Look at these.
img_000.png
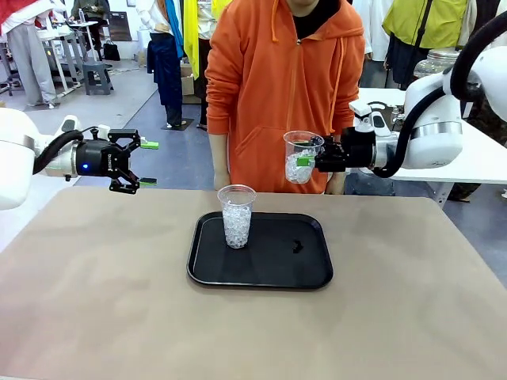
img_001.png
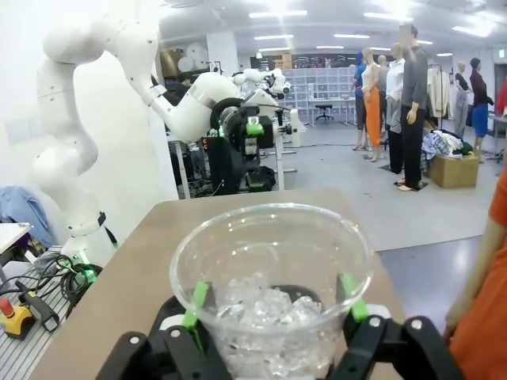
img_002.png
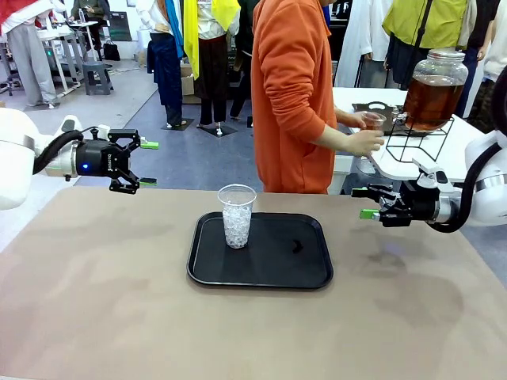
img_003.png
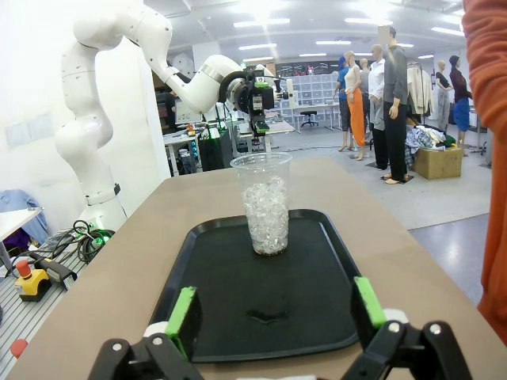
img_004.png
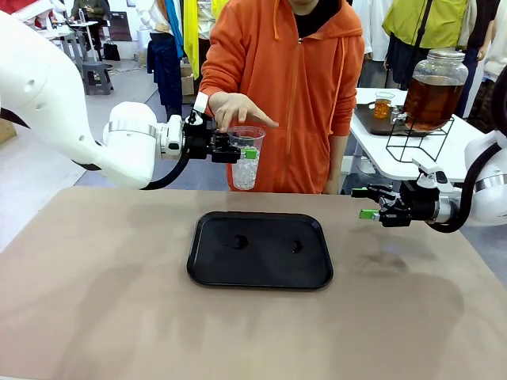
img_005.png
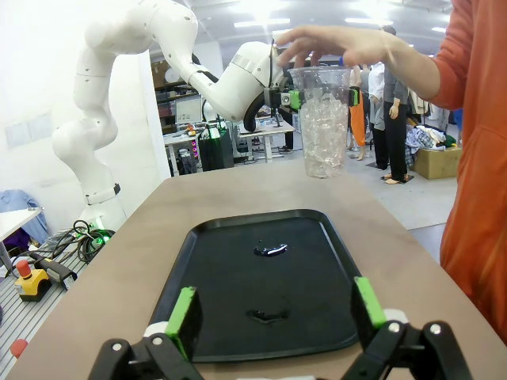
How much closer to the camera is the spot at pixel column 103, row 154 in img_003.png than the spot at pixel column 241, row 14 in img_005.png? 2.34 m.
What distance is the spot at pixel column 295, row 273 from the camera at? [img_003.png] ~0.37 m.
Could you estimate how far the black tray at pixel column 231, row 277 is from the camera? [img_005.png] ~0.38 m.
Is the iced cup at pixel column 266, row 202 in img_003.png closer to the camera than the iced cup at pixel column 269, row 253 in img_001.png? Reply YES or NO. NO.
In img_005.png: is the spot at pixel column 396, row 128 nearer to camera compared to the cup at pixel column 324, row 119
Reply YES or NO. NO.
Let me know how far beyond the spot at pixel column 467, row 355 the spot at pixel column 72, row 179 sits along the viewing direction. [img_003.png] ~1.81 m.
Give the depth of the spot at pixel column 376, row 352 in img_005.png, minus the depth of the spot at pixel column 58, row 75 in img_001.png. -0.48 m.
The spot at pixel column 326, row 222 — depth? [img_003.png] ~0.47 m.
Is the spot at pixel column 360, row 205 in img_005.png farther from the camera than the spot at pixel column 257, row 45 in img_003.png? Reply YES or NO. NO.
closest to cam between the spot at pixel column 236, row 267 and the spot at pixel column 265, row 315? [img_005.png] The spot at pixel column 265, row 315.
